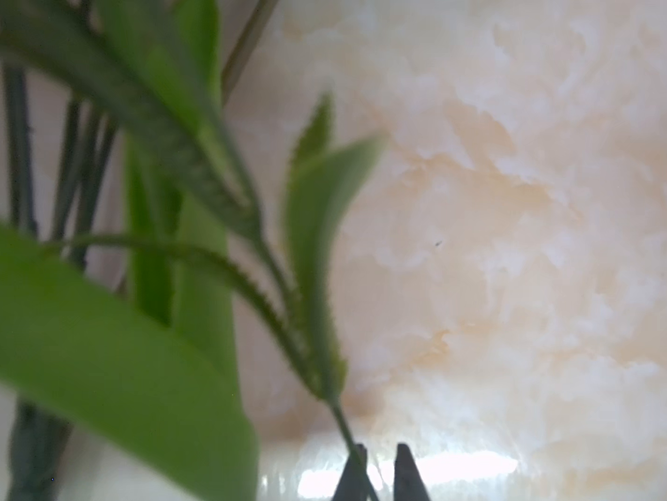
(1) Should the TCP slide left or right to align with the thin green stem at pixel <343, 423>?
Solution: Left.
(2) What is the projected distance from the fingertips to the thin green stem at pixel <343, 423> along the approach direction?
Solution: Roughly 1.5 cm.
